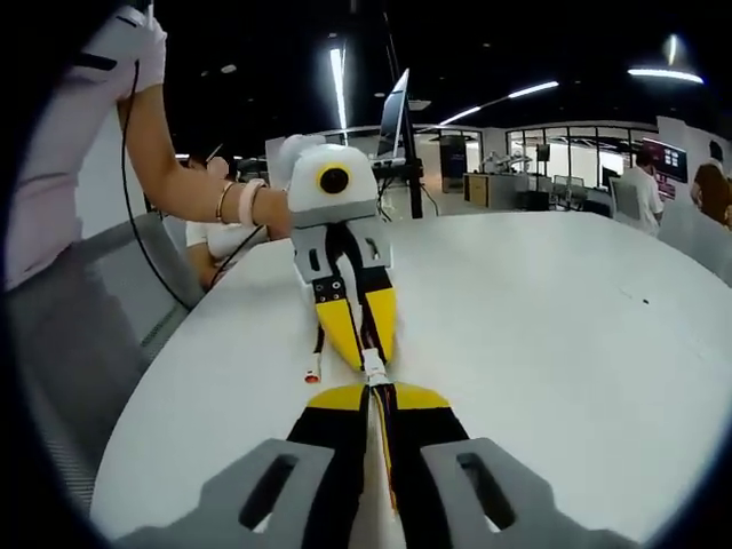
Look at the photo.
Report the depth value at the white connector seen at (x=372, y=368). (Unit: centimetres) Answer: The camera is 13.9 cm from the white connector seen at (x=372, y=368).
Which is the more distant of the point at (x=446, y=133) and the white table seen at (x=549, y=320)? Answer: The point at (x=446, y=133) is further away.
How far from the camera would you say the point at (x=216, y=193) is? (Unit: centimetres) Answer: It's 26.0 cm away.
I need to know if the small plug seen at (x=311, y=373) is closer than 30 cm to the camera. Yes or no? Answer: Yes
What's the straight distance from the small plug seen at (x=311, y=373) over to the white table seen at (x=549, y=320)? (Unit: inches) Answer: About 8.7 in apart.
